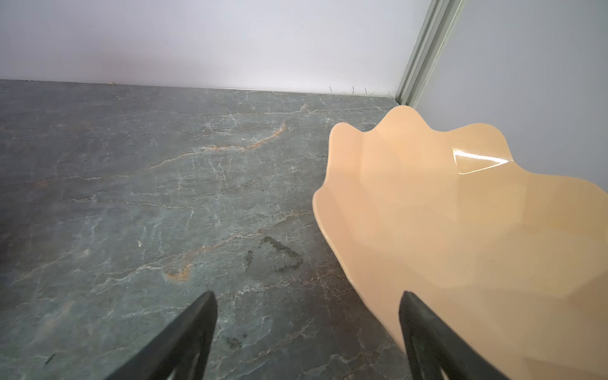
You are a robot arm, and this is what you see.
At which pixel can you see the plate, and how far away, in m? It may not be in the frame, in which case answer 'not visible'.
Answer:
(461, 230), 0.216m
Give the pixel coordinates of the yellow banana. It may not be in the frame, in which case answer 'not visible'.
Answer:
not visible
Could you work out the distance between the point at (172, 146) and the point at (299, 117)?
Answer:
0.185m
